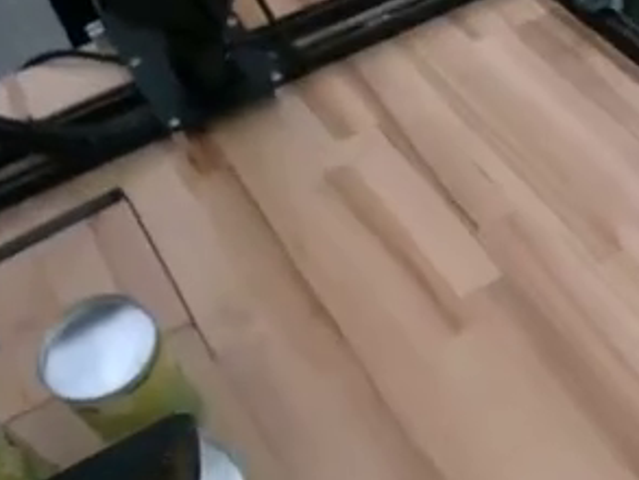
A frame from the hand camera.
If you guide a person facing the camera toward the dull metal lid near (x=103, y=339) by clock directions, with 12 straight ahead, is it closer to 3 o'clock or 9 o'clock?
3 o'clock
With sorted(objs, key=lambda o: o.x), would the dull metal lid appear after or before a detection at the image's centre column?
before
